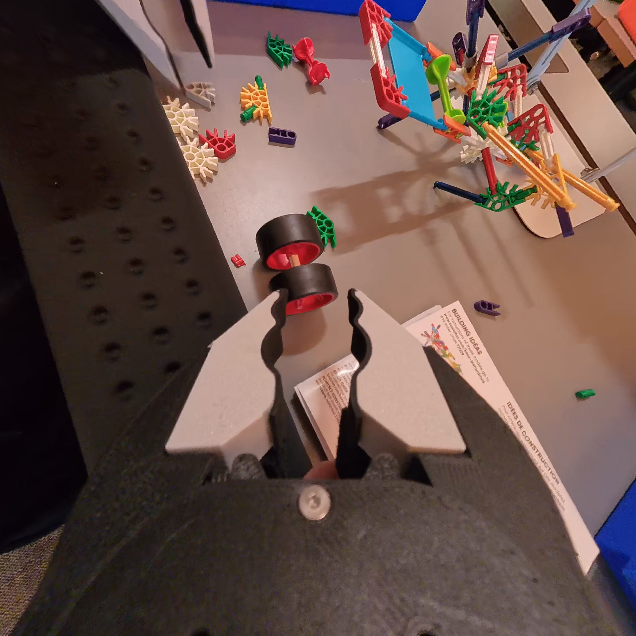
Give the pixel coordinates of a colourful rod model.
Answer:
(464, 113)

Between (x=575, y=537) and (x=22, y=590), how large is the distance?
3.883ft

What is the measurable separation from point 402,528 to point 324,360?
145 mm

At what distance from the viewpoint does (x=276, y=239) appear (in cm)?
16.1

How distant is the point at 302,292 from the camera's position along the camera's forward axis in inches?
5.99

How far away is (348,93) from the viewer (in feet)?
0.89

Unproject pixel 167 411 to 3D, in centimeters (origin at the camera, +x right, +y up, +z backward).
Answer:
(-3.9, -2.5, -7.0)

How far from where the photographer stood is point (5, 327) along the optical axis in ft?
0.50

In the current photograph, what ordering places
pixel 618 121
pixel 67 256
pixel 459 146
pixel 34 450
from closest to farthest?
pixel 67 256
pixel 34 450
pixel 459 146
pixel 618 121

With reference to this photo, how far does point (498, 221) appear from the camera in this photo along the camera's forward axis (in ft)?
0.93

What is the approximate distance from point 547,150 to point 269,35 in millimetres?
264

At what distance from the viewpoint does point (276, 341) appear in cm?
10.5

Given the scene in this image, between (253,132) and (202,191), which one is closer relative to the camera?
(202,191)

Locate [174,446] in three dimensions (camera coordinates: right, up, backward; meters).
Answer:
(-0.033, -0.030, -0.062)

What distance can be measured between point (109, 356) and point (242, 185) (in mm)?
151

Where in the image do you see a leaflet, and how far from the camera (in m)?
[464,344], 0.205 m

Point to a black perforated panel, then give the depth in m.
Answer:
(103, 240), 0.152 m

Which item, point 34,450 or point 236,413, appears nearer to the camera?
point 236,413

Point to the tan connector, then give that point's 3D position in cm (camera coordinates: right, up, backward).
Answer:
(201, 91), at (-9.5, 18.6, -21.9)

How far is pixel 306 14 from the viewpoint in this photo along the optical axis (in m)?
0.28

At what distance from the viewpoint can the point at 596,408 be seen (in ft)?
0.82
